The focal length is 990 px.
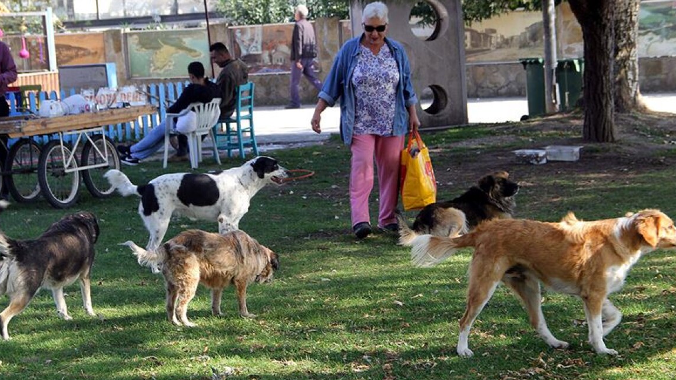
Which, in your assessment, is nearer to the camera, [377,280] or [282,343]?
[282,343]

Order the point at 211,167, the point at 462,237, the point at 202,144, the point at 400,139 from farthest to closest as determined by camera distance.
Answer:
the point at 202,144 → the point at 211,167 → the point at 400,139 → the point at 462,237

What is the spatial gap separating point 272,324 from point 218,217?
2.44m

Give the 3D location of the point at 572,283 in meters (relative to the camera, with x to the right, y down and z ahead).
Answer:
(1.23, 0.49, 5.21)

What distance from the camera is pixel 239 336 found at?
6.11 metres

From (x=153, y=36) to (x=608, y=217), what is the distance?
19.3 m

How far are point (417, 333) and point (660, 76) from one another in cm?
1912

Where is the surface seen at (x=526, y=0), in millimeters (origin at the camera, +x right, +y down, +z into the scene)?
(4417, -4431, 23115)

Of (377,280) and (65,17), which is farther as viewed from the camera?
(65,17)

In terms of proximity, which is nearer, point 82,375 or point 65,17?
point 82,375

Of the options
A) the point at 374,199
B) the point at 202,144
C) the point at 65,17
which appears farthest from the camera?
the point at 65,17

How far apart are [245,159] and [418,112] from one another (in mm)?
3644

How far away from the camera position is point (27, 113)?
42.9 ft

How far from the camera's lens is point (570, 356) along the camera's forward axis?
5.28m

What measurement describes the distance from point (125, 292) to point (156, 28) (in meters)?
24.2

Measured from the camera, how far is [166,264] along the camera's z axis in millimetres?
6264

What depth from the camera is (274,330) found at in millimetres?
6191

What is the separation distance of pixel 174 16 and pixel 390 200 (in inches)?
1118

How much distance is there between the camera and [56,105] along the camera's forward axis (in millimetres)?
11228

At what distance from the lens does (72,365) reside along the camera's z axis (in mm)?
5683

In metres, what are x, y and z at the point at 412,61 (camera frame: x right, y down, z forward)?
(1.28, -2.21, 16.95)

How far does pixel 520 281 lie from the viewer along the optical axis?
5.48 m

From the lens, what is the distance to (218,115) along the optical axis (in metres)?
14.2
